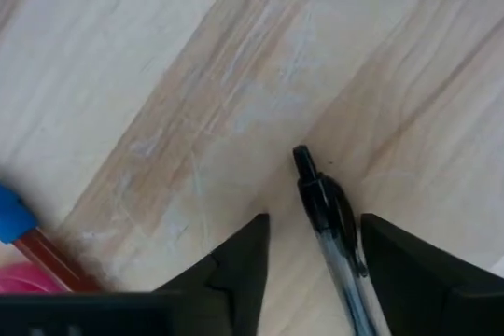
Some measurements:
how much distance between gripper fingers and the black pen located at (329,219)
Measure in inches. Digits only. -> 0.7
